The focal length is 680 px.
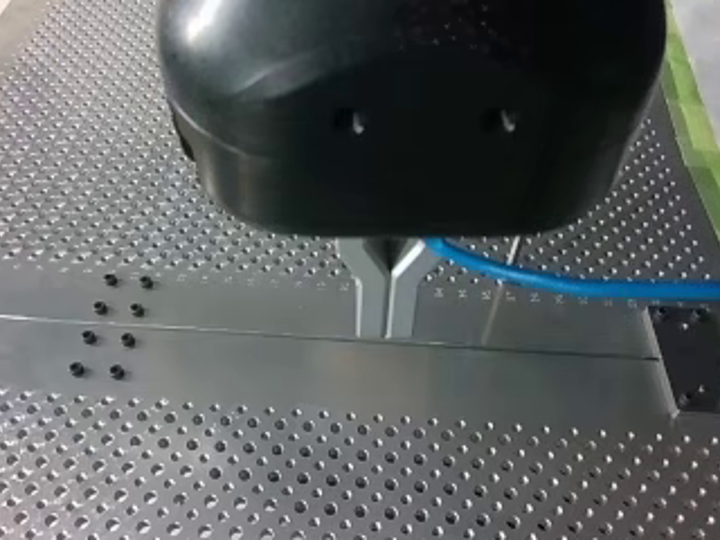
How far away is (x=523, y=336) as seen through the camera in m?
0.551

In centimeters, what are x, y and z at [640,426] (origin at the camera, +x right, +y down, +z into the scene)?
(20.3, 11.3, 50.2)

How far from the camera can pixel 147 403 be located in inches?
19.41

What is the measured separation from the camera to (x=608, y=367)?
0.535 metres

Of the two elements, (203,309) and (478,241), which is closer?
(203,309)

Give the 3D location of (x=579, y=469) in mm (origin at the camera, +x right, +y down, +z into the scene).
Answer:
(152, 138, 477)

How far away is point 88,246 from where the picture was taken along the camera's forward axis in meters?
0.595

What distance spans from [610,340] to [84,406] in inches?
16.06

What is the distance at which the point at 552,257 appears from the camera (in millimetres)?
612

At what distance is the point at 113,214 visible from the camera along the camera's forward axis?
0.624 meters

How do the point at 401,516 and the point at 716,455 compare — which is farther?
the point at 716,455

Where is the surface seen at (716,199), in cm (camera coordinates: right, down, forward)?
(34.0, -6.7, 67.2)

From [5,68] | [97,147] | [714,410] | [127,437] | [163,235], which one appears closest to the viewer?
[127,437]

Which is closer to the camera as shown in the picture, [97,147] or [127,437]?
[127,437]

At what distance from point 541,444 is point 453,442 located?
0.204 feet

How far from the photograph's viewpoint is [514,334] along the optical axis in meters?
0.553

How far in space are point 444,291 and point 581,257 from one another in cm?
13.2

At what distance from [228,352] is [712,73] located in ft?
2.176

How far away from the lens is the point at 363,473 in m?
0.466

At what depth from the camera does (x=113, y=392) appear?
49.9 centimetres

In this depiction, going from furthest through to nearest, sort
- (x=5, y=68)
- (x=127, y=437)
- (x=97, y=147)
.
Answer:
(x=5, y=68), (x=97, y=147), (x=127, y=437)

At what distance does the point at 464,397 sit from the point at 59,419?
29.5cm

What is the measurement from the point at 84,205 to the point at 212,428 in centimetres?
27.3
